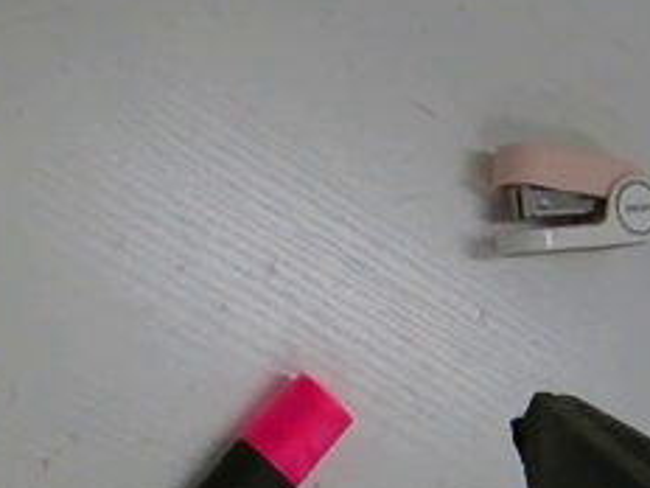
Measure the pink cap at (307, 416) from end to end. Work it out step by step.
Actual size ≈ 3.1 cm
Endpoints: (270, 460), (329, 393)
Size in the image = √((329 − 270)² + (460 − 393)²) = 89 px
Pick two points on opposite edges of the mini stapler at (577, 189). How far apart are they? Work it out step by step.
Actual size ≈ 3.7 cm
Endpoints: (577, 150), (577, 248)
Size in the image = 248 − 150 = 98 px
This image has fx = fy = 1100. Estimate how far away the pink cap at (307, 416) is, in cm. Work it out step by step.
Distance from the camera = focal length × actual size ÷ size in the image = 1100 × 3.1 ÷ 89 = 38.3 cm
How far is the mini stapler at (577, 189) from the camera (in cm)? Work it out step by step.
Distance from the camera = focal length × actual size ÷ size in the image = 1100 × 3.7 ÷ 98 = 41.5 cm
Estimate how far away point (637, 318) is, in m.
0.445
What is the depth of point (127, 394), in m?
0.372
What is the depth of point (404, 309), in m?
0.409
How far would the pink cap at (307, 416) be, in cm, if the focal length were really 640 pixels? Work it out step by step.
Distance from the camera = focal length × actual size ÷ size in the image = 640 × 3.1 ÷ 89 = 22.3 cm
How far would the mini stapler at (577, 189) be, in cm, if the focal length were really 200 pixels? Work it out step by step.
Distance from the camera = focal length × actual size ÷ size in the image = 200 × 3.7 ÷ 98 = 7.6 cm
